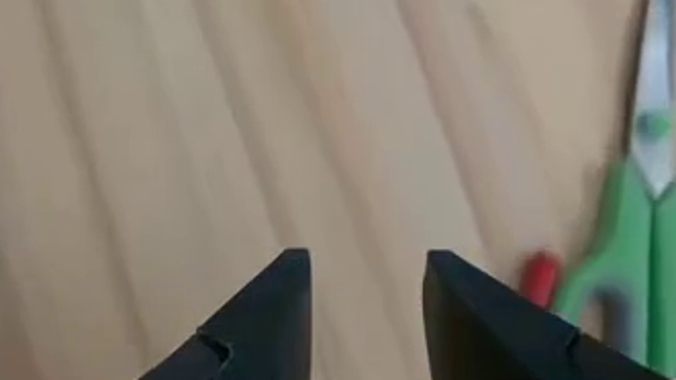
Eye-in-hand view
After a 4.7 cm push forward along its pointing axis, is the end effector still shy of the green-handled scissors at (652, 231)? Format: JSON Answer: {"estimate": true}
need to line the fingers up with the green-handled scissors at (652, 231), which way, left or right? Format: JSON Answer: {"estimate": "right"}
